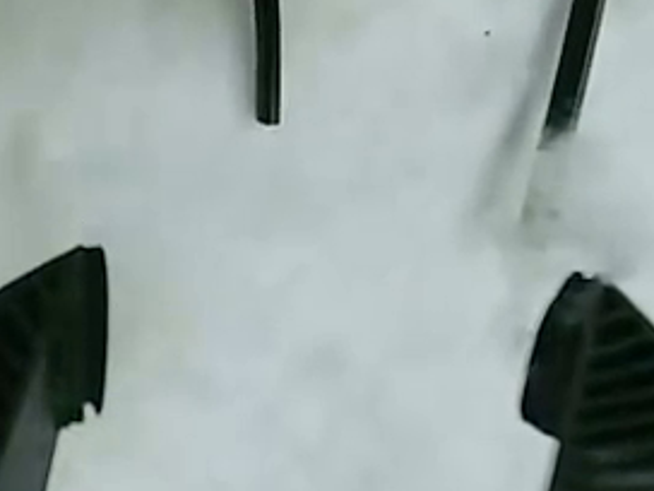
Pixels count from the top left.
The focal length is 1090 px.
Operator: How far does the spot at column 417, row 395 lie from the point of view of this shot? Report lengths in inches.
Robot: 8 in
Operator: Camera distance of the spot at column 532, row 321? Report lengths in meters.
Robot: 0.20 m
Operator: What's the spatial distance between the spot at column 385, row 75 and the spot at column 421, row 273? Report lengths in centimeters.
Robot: 3 cm
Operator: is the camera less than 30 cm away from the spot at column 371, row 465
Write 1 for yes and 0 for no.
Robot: 1
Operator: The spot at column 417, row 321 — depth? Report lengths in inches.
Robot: 8 in
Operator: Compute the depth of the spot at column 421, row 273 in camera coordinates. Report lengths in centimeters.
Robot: 19 cm
